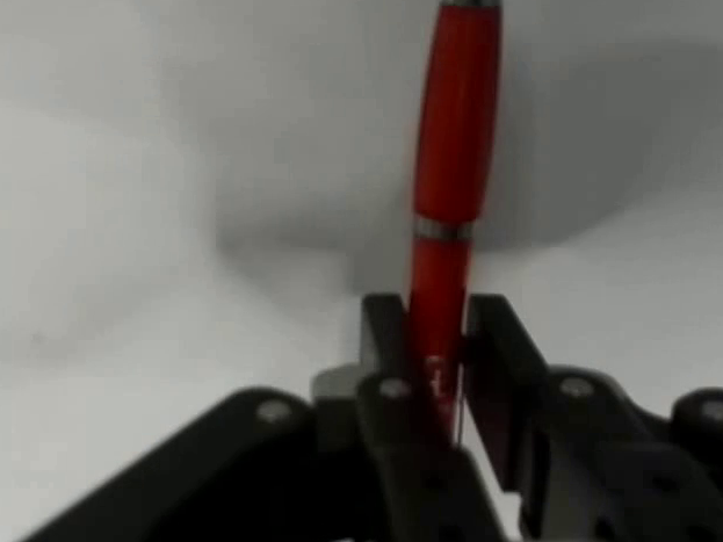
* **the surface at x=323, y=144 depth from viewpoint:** 18cm.
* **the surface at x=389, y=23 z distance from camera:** 17cm.
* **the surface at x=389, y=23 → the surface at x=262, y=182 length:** 4cm.
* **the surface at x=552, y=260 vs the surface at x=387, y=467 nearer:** The surface at x=387, y=467.
